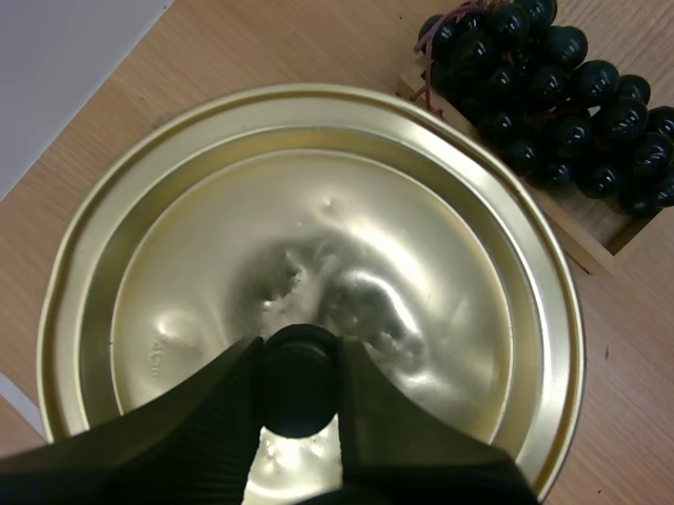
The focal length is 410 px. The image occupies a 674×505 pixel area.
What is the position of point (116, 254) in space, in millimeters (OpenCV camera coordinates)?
(-81, 1, 144)

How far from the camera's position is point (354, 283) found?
14.9 cm

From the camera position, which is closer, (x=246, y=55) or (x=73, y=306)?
(x=73, y=306)

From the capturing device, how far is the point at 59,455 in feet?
0.196

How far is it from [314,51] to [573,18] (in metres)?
0.152

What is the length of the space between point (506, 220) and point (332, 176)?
6.3 centimetres

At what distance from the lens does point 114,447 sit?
63 mm

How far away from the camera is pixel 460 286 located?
0.148 metres

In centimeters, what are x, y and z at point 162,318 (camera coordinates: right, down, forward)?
(-6.7, 2.5, 15.0)

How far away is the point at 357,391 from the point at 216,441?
3.2cm

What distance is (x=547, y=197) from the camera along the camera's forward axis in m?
0.221

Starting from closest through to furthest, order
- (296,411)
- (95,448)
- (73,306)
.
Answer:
(95,448) < (296,411) < (73,306)

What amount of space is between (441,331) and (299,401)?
0.061 metres

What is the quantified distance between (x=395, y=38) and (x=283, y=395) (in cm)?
22.5

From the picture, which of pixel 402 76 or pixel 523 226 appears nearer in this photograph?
pixel 523 226

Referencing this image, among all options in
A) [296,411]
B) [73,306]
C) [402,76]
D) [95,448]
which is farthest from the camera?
[402,76]

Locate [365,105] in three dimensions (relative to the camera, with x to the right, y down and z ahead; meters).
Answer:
(0.007, -0.050, 0.141)

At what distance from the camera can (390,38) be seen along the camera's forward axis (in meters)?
0.251

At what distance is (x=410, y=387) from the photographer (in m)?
0.147

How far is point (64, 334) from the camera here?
14.0 cm

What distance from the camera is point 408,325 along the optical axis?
149 millimetres

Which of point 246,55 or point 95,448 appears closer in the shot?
point 95,448

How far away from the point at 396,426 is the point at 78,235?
128 mm
